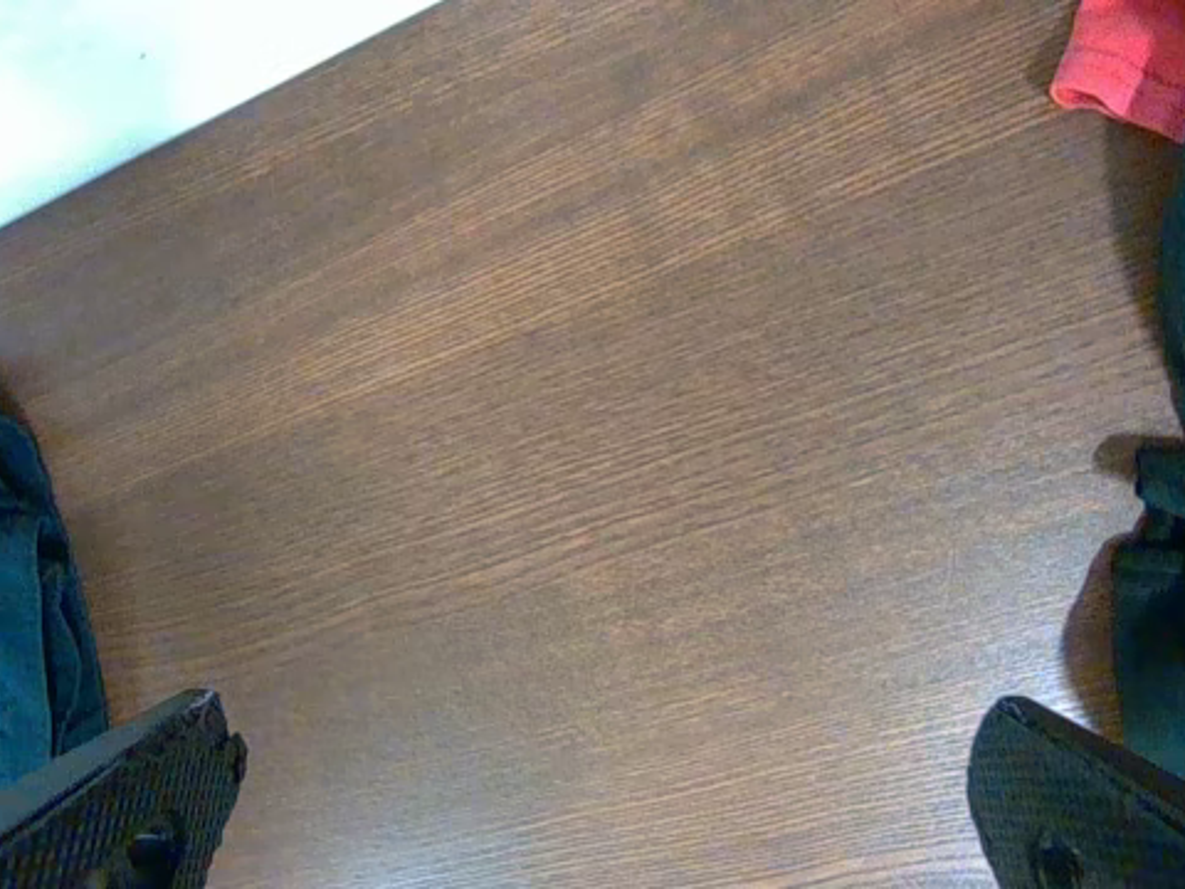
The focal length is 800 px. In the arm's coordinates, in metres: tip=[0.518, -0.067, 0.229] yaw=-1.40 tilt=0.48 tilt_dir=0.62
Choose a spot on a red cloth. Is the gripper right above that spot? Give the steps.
Red cloth: pixel (1149, 45)
Where the gripper would land: (732, 529)
Offset right in the picture ~ 0.146 m
Offset up in the picture ~ 0.178 m
Picture right, in the arm's axes = (cos(yaw), sin(yaw)) = (cos(-1.40), sin(-1.40)) = (0.170, -0.985)
Picture up, in the arm's axes = (-sin(yaw), cos(yaw)) = (0.985, 0.170)
Move = offset right * picture right + offset up * picture up = 0.146 * (0.170, -0.985) + 0.178 * (0.985, 0.170) = (0.200, -0.114) m
New position = tip + move = (0.518, -0.067) + (0.200, -0.114) = (0.718, -0.181) m
Length of the move = sqrt(0.200**2 + (-0.114)**2) = 0.230 m
Lined up (within 0.02 m)? 0.230 >= 0.02, so no
